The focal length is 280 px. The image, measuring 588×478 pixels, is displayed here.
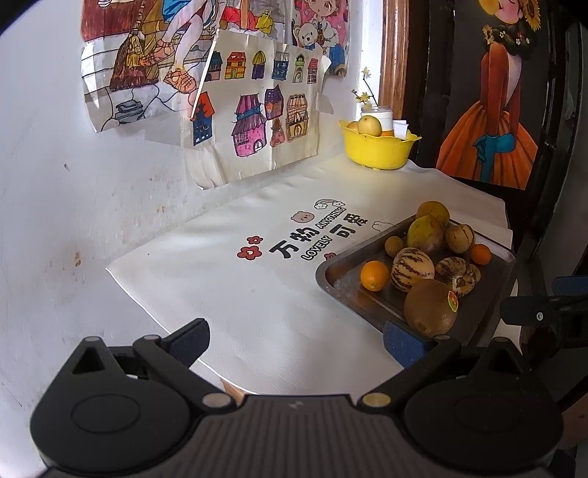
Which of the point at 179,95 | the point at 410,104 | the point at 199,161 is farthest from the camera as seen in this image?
the point at 410,104

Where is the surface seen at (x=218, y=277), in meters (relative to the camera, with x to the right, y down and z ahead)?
(-0.092, 0.026, 0.313)

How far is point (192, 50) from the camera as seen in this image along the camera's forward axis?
0.285 metres

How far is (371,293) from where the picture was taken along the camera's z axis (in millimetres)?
298

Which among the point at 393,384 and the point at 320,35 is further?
the point at 320,35

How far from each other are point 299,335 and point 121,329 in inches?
12.37

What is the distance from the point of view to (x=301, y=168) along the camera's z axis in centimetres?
61.8

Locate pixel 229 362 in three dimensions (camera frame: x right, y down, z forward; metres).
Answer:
(-0.059, 0.095, 0.222)

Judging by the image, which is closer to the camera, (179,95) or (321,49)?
(179,95)

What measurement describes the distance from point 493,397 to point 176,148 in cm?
42.2

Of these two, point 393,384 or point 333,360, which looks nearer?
point 393,384

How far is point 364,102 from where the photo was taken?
63.1cm

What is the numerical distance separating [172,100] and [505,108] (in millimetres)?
1206

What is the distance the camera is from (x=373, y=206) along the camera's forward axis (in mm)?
487

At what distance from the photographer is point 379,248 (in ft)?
1.206

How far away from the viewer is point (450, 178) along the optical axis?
0.658 meters

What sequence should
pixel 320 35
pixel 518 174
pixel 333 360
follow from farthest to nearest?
pixel 518 174 > pixel 320 35 > pixel 333 360

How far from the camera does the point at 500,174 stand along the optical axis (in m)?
0.940

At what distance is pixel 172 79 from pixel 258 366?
14.57 inches

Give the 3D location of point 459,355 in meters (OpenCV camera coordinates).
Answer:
(0.058, 0.036, 0.080)

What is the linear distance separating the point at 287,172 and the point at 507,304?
515 millimetres

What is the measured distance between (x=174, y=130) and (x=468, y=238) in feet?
1.483

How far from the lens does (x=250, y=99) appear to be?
41.2 centimetres
